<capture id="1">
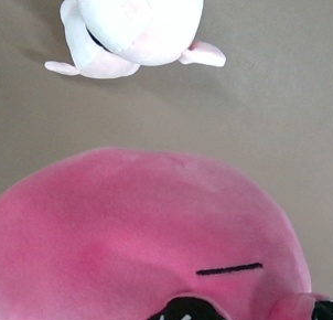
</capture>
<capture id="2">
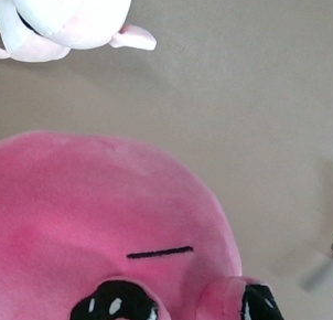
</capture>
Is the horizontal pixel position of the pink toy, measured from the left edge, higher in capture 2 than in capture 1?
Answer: no
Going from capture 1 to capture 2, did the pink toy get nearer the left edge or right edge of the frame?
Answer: left edge
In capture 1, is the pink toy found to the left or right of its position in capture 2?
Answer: right
